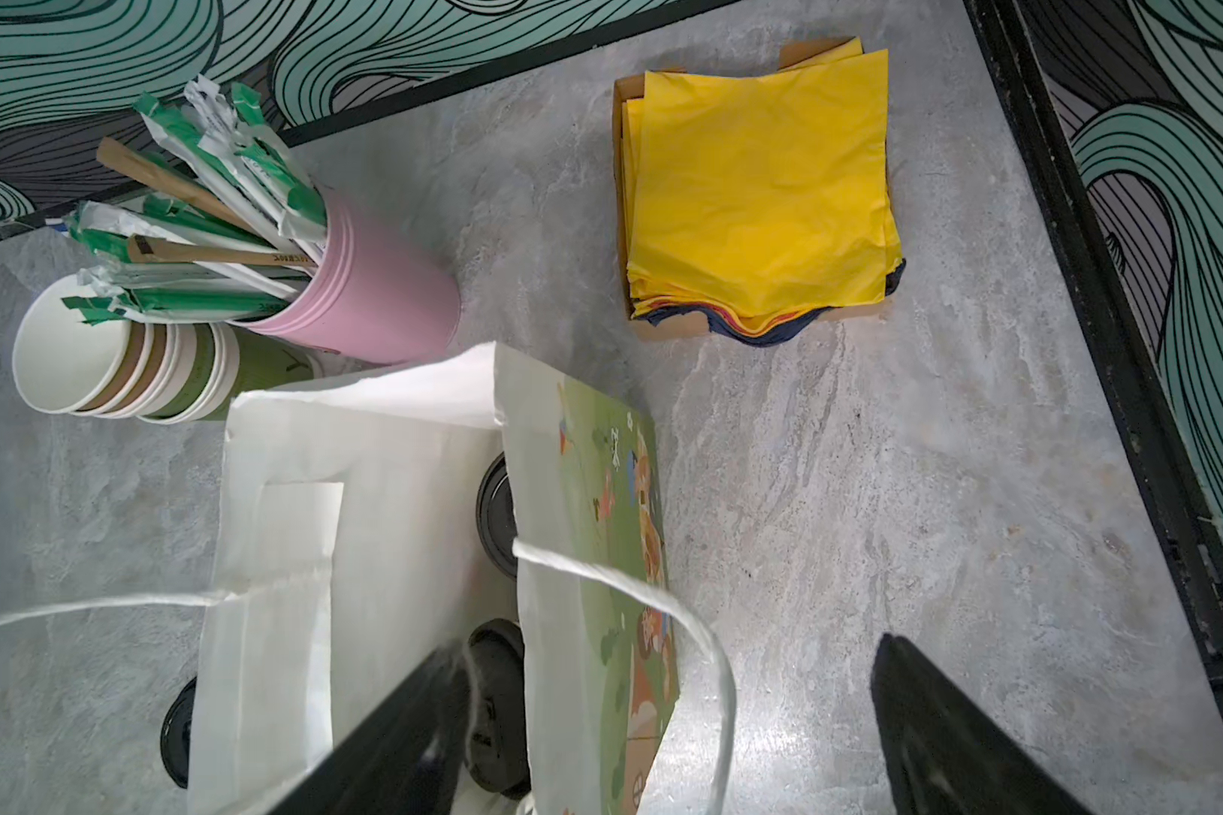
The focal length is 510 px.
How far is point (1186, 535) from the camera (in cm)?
40.0
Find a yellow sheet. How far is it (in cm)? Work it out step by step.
Position in the image: (757, 204)
Edge pixels: (625, 200), (885, 183)
Size in pixels = √((885 - 625)² + (200 - 183)²) = 261 px
Real size ≈ 20.5 cm
Distance from the camera = focal length · real size / size in pixels = 510 · 20.5 / 261 = 40.1 cm
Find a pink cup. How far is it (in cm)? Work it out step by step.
Position in the image: (376, 307)
Edge pixels: (335, 351), (404, 238)
Size in pixels = √((404 - 335)² + (351 - 238)²) = 132 px
Real size ≈ 10.1 cm
Distance from the camera = focal length · real size / size in pixels = 510 · 10.1 / 132 = 39.0 cm
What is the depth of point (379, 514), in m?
0.267
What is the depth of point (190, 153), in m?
0.308
